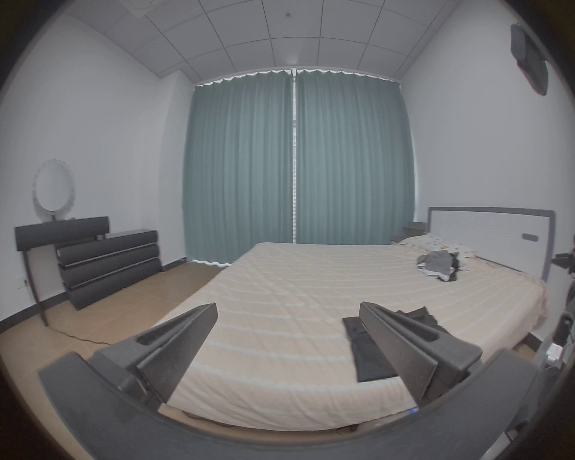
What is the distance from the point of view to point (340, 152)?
5.864 feet

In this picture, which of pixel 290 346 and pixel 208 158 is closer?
pixel 290 346

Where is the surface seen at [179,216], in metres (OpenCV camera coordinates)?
(-1.532, -0.189, 1.962)

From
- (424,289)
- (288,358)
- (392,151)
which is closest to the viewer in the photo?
(288,358)

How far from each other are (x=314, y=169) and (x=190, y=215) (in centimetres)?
180.9

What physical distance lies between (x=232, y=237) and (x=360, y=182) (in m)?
1.82

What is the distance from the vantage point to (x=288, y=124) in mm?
1787

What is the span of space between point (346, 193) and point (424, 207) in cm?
109.3

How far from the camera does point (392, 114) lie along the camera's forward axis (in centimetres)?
162.1

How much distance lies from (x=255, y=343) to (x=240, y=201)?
71.59 inches

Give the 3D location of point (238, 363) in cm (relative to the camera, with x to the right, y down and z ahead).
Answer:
(-10.9, 29.8, 27.5)

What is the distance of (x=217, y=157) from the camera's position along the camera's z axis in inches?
74.93

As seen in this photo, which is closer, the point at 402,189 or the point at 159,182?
the point at 159,182

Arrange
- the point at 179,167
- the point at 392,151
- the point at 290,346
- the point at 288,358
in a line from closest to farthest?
the point at 288,358 → the point at 290,346 → the point at 392,151 → the point at 179,167

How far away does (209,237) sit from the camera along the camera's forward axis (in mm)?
2055

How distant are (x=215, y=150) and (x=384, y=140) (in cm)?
232.4

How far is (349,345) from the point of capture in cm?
32.9

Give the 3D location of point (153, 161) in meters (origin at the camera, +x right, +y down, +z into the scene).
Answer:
(-1.653, -0.853, 1.471)

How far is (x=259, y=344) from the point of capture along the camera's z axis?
13.40 inches

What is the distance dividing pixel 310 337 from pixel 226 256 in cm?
194.0

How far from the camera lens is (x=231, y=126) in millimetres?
1840

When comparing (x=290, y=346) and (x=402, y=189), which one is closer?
(x=290, y=346)

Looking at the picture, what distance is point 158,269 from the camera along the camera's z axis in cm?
157.6
